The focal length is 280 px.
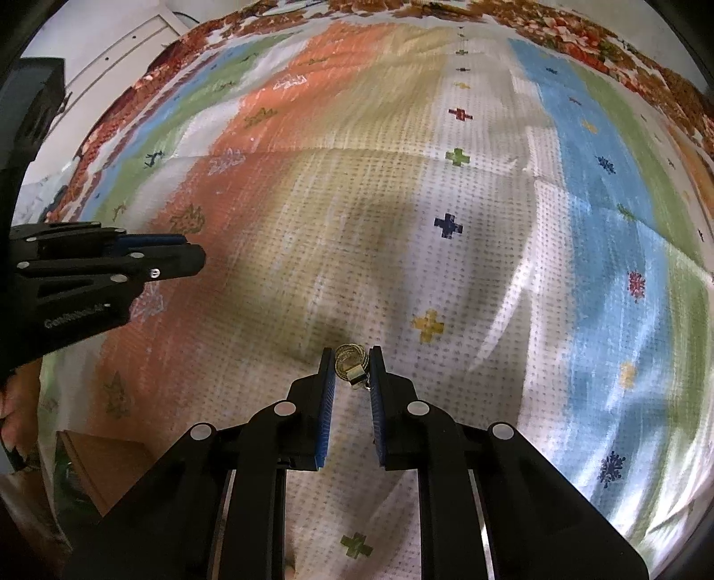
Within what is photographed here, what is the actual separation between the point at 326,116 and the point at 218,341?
19.3 cm

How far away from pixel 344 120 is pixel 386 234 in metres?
0.118

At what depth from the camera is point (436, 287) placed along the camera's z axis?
13.1 centimetres

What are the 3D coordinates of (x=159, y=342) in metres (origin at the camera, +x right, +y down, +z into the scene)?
(-0.130, 0.033, 0.146)

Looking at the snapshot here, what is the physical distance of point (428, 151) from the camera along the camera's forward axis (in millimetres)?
162

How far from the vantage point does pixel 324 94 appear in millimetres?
215

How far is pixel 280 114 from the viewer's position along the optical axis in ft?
0.700

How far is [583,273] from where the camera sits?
4.64 inches

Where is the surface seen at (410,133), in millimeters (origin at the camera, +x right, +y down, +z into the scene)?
(39, -114, 171)

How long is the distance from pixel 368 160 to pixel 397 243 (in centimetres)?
6.7

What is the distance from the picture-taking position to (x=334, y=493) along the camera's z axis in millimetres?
102

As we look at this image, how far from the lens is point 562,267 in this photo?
0.122 metres

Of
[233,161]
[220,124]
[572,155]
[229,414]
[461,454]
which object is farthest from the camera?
[220,124]

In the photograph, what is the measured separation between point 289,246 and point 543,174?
0.174 m

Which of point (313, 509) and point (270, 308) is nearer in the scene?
point (313, 509)

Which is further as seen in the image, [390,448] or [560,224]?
[560,224]

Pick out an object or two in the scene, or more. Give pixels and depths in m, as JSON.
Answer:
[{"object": "gold earring", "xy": [351, 362], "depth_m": 0.122}]

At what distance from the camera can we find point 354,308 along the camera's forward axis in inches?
5.30
